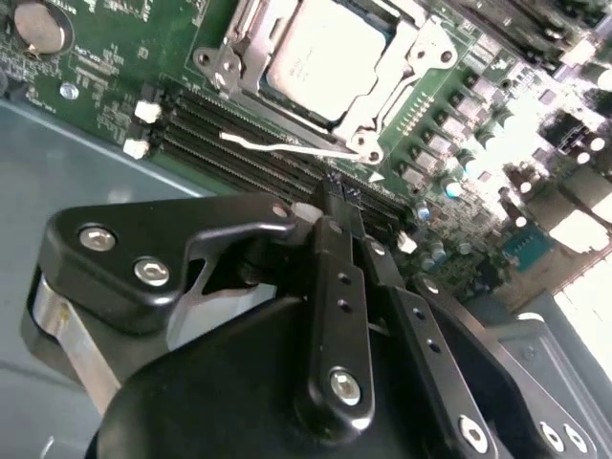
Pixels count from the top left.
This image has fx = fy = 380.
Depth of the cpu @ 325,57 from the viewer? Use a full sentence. In camera coordinates, the cpu @ 325,57 has a depth of 16.3 centimetres.
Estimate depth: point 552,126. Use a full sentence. Measured from the camera, point 552,126 is 18.5 centimetres away.
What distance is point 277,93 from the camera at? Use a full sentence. Along the camera's viewing axis, point 277,93 is 17.5 centimetres out.
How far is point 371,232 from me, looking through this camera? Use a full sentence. Measured from the camera, point 371,232 is 22.1 centimetres away.
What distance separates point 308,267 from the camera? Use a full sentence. The depth at point 308,267 is 10.1 centimetres.
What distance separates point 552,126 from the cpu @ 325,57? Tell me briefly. Straight-line distance, point 552,126 to the cpu @ 325,57: 11.7 centimetres.
